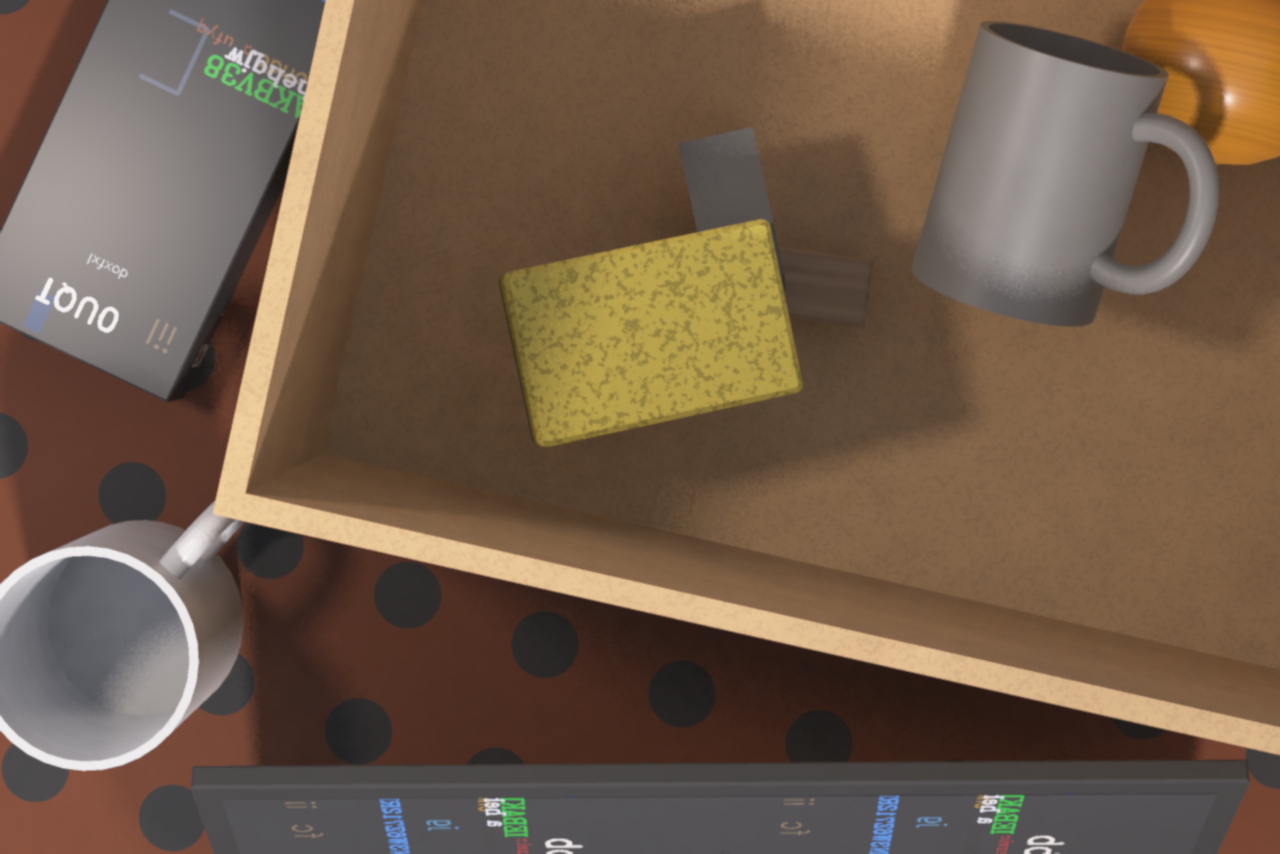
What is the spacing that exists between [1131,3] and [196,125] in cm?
35.1

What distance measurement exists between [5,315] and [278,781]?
0.237 metres

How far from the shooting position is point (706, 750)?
110.7cm

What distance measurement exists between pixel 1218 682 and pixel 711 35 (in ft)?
1.006

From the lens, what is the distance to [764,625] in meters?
0.884

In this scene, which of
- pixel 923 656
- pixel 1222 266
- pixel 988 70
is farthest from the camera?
pixel 1222 266

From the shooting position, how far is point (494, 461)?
1099 mm

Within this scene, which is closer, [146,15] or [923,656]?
[923,656]

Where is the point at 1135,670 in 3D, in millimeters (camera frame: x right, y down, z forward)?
(164, 81, 965)

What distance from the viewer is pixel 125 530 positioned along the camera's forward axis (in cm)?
105.6

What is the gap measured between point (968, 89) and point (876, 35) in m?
0.087

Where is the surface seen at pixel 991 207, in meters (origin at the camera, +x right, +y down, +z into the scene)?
(0.121, -0.076, 1.003)

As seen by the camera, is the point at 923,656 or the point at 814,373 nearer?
the point at 923,656

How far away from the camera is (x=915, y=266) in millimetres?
1035

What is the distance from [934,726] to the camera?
1107 mm

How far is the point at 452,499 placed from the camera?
1025 mm

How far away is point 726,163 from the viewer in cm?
103.5
